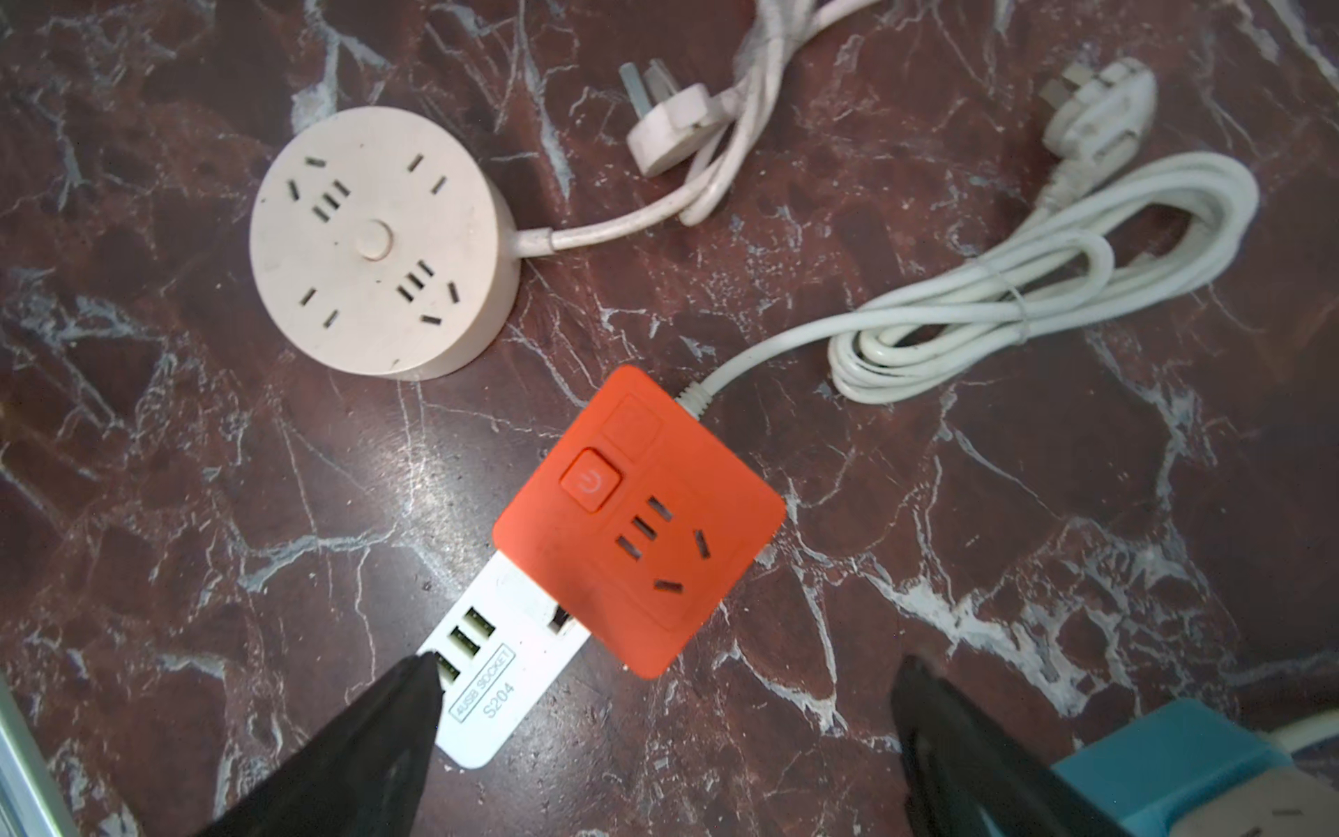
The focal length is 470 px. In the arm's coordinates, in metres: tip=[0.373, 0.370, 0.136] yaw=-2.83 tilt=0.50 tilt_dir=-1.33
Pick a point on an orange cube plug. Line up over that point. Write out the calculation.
Orange cube plug: pixel (637, 521)
Going straight down, the gripper lands at: (656, 618)
Offset right in the image ≈ -0.006 m
Offset up in the image ≈ 0.024 m
Image right, in the arm's axes = (cos(yaw), sin(yaw)) = (cos(-2.83), sin(-2.83)) = (-0.952, -0.307)
Image up, in the arm's axes = (-sin(yaw), cos(yaw)) = (0.307, -0.952)
Move = offset right × image right + offset up × image up = -0.006 × (-0.952, -0.307) + 0.024 × (0.307, -0.952) = (0.013, -0.021) m
Target = tip + move = (0.373, 0.370) + (0.013, -0.021) = (0.386, 0.349) m
Distance to move = √(0.013² + (-0.021)²) = 0.025 m
Already lined up (within 0.02 m)? 0.025 ≥ 0.02, so no
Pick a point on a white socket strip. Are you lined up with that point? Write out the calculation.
White socket strip: pixel (492, 667)
Going straight down, the gripper lands at: (656, 618)
Offset right in the image ≈ -0.063 m
Offset up in the image ≈ -0.043 m
Image right, in the arm's axes = (cos(yaw), sin(yaw)) = (cos(-2.83), sin(-2.83)) = (-0.952, -0.307)
Image up, in the arm's axes = (-sin(yaw), cos(yaw)) = (0.307, -0.952)
Move = offset right × image right + offset up × image up = -0.063 × (-0.952, -0.307) + (-0.043) × (0.307, -0.952) = (0.047, 0.060) m
Target = tip + move = (0.373, 0.370) + (0.047, 0.060) = (0.420, 0.430) m
Distance to move = √(0.047² + 0.060²) = 0.076 m
Lined up (within 0.02 m)? 0.076 ≥ 0.02, so no
